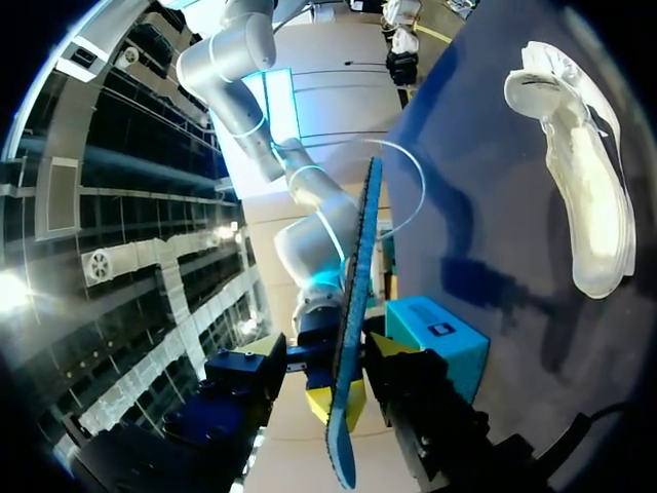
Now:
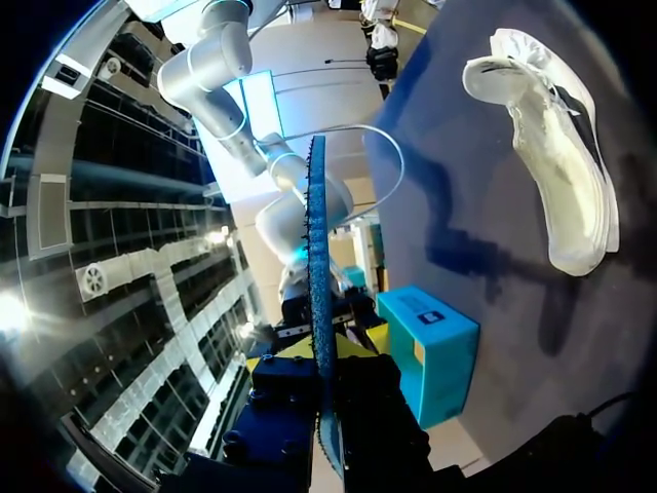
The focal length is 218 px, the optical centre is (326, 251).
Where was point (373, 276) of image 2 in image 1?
[380, 282]
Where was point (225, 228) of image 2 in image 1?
[234, 224]
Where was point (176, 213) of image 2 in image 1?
[186, 205]
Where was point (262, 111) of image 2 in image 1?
[281, 111]
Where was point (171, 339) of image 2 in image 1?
[173, 330]
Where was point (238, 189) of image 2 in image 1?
[251, 187]
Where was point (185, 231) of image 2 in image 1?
[194, 224]
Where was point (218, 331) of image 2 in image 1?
[220, 325]
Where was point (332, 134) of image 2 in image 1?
[349, 137]
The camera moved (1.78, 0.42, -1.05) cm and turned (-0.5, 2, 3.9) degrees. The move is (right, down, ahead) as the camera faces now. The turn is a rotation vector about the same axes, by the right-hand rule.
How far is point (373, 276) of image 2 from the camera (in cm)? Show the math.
In image 1: (380, 282)
Lens distortion: small
With the camera's turn undone = (380, 282) rotated by (0.5, -2, -3.9) degrees = (374, 276)
Parallax in x = 374 - 373 = 1 px, too small to triangulate
Depth ~ 186.7 cm
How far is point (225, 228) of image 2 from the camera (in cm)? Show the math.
In image 1: (234, 224)
Lens distortion: too large to triangulate
Depth ~ 587.1 cm
